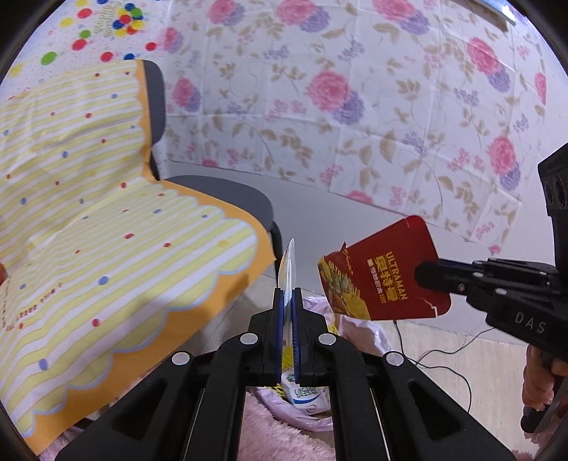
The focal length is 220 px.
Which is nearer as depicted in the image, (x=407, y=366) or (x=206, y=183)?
(x=407, y=366)

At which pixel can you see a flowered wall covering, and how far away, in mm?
(355,106), 427 mm

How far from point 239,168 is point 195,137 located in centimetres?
20.7

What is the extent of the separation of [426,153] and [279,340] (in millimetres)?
534

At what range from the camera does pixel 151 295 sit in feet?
0.629

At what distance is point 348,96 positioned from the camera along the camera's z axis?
421 mm

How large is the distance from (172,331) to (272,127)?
0.537m

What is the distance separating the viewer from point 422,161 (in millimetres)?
427

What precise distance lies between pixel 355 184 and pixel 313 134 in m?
0.163

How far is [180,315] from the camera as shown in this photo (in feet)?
0.661

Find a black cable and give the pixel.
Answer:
(448, 353)

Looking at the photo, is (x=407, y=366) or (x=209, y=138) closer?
(x=407, y=366)

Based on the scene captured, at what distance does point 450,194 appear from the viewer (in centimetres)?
43.2

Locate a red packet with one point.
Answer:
(383,277)

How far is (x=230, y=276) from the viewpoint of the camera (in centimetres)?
25.5

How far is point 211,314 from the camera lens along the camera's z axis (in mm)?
227

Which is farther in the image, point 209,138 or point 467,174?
point 209,138

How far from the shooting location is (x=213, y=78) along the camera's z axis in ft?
1.663

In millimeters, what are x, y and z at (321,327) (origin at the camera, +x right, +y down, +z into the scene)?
(16, 38, 90)

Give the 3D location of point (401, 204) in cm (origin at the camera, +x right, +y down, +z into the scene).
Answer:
(29.8, -9.0, 50.1)
